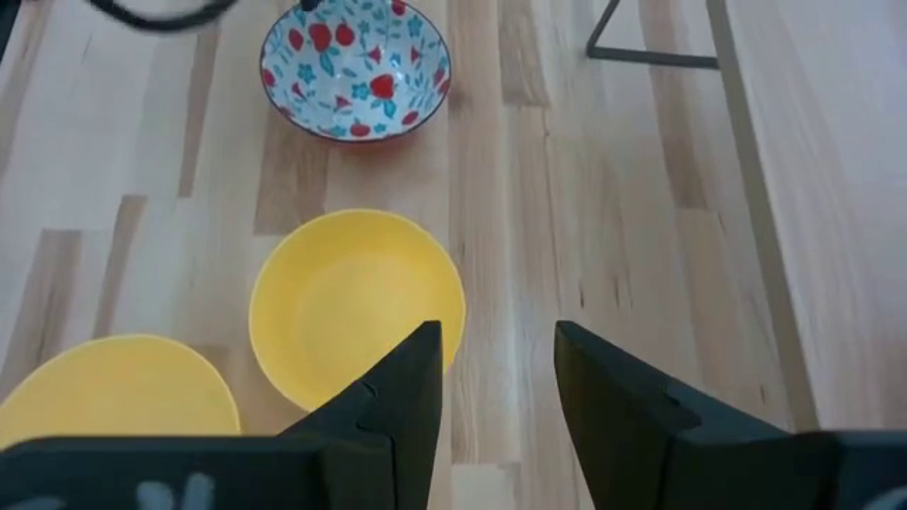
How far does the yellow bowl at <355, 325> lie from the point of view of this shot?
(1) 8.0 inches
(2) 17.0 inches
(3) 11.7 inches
3
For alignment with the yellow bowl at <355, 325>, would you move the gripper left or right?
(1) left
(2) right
1
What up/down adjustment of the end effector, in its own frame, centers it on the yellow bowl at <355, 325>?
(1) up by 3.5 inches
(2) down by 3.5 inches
2
